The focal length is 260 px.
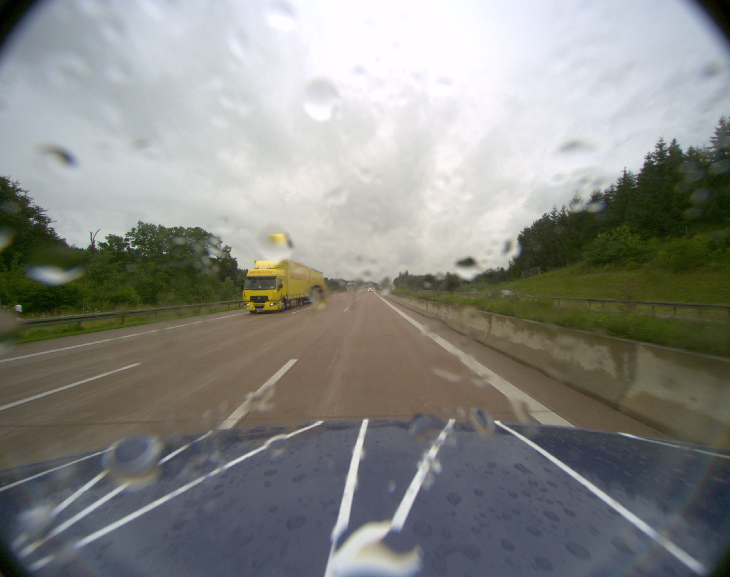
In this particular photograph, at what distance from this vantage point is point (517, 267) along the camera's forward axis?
62380mm

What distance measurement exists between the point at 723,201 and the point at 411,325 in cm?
4964

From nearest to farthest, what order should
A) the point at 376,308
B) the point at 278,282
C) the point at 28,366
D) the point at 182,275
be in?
the point at 28,366
the point at 278,282
the point at 376,308
the point at 182,275

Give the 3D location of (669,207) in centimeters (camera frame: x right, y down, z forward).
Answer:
(4293, -1178, 3626)

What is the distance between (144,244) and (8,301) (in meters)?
34.9

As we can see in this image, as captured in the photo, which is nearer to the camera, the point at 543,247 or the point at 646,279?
the point at 646,279

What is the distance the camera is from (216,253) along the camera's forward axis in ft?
171

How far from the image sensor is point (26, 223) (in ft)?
89.4

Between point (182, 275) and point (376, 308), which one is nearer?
point (376, 308)

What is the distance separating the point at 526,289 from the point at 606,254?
1179 cm

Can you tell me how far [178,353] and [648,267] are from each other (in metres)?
44.5

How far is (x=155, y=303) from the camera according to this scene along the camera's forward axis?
34.5 metres

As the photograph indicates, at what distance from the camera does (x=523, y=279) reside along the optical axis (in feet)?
177

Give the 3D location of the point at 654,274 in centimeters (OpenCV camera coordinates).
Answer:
(3178, -181, 2831)

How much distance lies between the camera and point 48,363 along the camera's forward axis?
6650 mm

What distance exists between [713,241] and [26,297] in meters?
62.6

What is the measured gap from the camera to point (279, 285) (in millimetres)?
18736

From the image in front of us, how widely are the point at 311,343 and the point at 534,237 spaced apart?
65.9 m

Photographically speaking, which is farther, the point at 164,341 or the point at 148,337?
the point at 148,337

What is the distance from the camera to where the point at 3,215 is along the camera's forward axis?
25.6m

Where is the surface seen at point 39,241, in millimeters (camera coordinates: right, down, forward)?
(-36379, -5570, 28559)

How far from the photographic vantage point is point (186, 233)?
47.6m

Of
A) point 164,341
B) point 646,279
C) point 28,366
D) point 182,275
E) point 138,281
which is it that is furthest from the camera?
point 182,275
